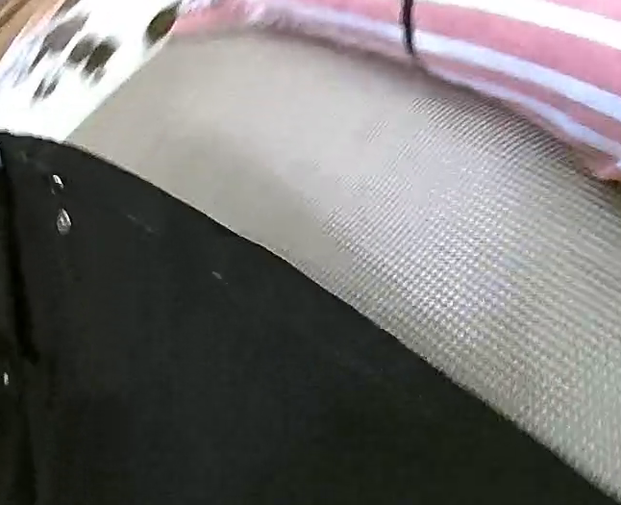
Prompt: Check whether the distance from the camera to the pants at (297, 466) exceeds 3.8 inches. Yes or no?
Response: yes

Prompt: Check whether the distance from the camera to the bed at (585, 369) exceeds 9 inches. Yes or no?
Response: no

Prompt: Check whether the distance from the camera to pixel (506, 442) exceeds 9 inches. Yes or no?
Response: no

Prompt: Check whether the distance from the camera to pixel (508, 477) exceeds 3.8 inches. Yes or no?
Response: yes

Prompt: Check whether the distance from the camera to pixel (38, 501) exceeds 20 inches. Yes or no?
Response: no

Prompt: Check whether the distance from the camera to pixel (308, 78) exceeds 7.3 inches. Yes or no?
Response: yes

